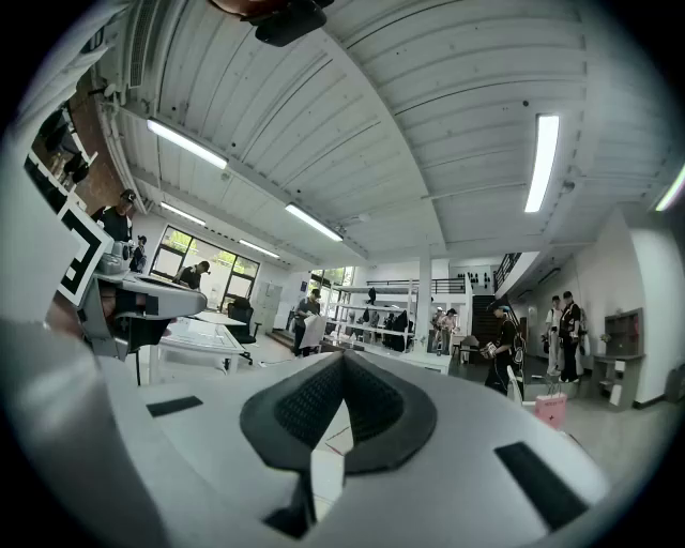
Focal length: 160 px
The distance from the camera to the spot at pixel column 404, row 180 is 189.9 centimetres.
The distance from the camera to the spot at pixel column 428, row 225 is 267.1 centimetres.
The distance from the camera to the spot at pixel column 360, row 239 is 369.7 centimetres.
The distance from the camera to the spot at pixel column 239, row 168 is 188.7 centimetres.
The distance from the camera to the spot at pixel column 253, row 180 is 205.0 centimetres.
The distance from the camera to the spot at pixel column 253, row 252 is 562.6 centimetres.
